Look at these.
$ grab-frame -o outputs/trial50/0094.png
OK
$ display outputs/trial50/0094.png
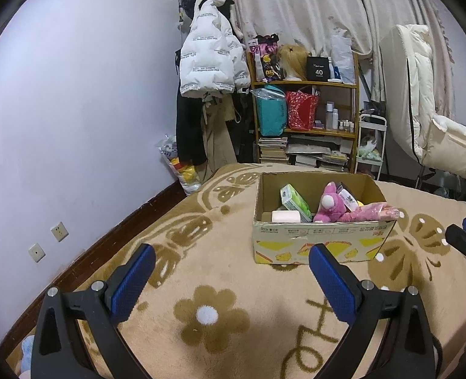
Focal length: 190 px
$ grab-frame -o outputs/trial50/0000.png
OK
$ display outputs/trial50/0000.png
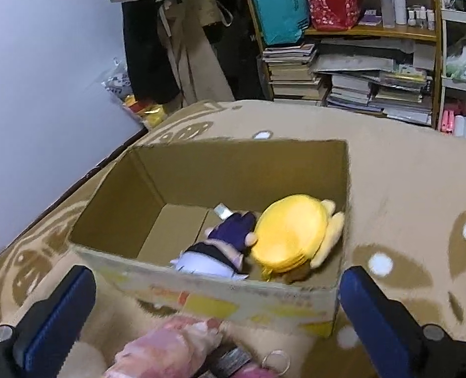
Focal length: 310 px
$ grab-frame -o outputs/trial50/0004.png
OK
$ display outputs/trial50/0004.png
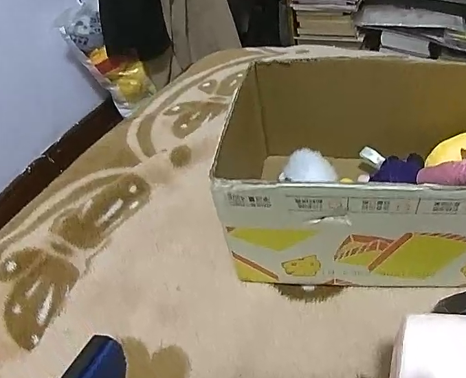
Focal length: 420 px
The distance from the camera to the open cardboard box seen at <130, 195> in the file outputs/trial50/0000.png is 350 mm.
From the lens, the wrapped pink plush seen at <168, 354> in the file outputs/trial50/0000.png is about 182 mm away.
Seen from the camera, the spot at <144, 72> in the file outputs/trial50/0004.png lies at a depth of 1229 mm.
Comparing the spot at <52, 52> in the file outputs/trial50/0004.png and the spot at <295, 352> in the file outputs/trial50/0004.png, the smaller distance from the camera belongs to the spot at <295, 352> in the file outputs/trial50/0004.png.
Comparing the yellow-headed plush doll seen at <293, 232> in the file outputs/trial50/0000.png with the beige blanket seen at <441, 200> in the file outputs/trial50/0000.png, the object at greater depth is the beige blanket.
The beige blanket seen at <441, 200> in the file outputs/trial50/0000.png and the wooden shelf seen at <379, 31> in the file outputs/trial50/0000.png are 802 mm apart.
